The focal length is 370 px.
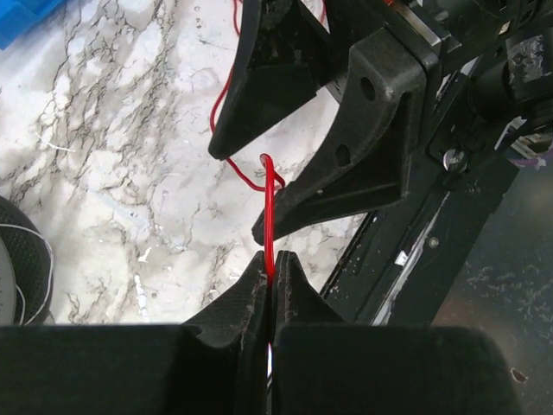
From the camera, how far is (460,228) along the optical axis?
42.6cm

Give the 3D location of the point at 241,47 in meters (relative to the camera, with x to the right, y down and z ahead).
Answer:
(-0.016, -0.076, 0.181)

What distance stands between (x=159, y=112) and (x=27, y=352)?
15.17 inches

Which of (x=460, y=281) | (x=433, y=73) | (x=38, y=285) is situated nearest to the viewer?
(x=433, y=73)

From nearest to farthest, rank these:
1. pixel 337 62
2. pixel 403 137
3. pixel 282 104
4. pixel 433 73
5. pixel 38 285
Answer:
pixel 433 73
pixel 403 137
pixel 337 62
pixel 282 104
pixel 38 285

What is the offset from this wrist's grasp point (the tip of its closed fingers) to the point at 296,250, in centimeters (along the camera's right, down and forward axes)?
(2.2, 2.6, 25.5)

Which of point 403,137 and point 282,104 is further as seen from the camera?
point 282,104

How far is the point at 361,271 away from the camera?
0.412 metres

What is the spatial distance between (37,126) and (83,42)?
0.311 feet

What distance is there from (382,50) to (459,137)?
0.360 meters

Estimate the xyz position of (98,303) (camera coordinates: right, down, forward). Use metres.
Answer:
(-0.175, 0.096, 0.377)

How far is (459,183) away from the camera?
0.423 metres

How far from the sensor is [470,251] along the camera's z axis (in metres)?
0.428

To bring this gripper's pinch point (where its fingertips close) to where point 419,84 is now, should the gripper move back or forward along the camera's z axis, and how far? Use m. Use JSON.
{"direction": "back", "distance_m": 0.042}

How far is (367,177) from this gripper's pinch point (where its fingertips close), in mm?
62

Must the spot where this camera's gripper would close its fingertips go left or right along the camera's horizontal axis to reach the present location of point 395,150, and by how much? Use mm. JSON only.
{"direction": "right", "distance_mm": 48}

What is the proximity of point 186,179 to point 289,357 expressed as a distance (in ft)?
1.225

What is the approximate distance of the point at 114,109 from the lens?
0.384 metres

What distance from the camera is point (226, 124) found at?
20.4cm

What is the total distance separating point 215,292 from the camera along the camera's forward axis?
392 mm

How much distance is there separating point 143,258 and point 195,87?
0.183 metres

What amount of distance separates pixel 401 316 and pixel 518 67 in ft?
0.907

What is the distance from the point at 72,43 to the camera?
38.1cm

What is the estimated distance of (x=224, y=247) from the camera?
394 millimetres

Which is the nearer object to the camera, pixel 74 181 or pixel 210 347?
pixel 210 347

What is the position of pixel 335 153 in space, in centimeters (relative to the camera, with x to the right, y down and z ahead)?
(2.3, -2.1, 14.5)

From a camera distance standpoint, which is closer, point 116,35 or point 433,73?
point 433,73
